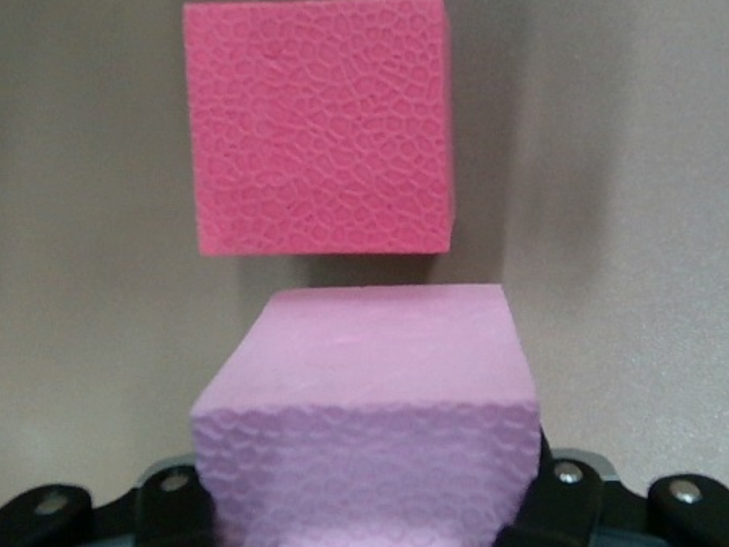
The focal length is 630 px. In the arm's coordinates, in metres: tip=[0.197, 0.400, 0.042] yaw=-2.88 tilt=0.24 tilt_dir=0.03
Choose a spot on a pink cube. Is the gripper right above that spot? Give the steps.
Pink cube: at (366, 442)
Where the gripper would land: (388, 413)
Offset right in the picture ≈ 0.013 m, after correcting for the viewing angle (in raw pixels, the point is left of the landing spot)
Offset up in the picture ≈ 0.019 m, after correcting for the viewing angle (in raw pixels, the point is below the landing spot)
Picture right, in the arm's axes = (cos(yaw), sin(yaw)) = (cos(-2.88), sin(-2.88)) = (-0.966, -0.259)
Picture up, in the arm's axes = (-sin(yaw), cos(yaw)) = (0.259, -0.966)
Move = offset right · picture right + offset up · picture up = 0.013 · (-0.966, -0.259) + 0.019 · (0.259, -0.966) = (-0.008, -0.022) m
Goal = tip + move = (0.197, 0.400) + (-0.008, -0.022) = (0.189, 0.378) m
Distance to move = √((-0.008)² + (-0.022)²) = 0.023 m
Lined up (within 0.02 m)? 0.023 ≥ 0.02, so no
